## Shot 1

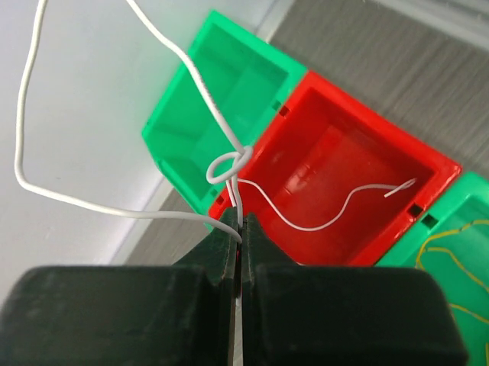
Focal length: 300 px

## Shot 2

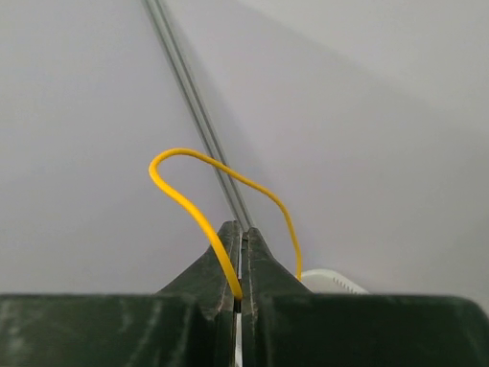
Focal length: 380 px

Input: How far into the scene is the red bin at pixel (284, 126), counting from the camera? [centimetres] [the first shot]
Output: 23.0
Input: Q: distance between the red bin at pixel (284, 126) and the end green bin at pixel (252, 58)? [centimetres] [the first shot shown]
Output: 7.9
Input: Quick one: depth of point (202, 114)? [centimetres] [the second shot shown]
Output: 86.9
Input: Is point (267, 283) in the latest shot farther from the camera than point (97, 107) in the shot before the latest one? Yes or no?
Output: no
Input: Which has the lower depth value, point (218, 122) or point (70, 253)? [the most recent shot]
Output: point (70, 253)
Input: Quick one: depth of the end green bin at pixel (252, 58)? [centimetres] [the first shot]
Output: 26.5
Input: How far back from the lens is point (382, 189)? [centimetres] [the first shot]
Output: 25.7
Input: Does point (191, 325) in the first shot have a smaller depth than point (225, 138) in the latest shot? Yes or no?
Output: yes
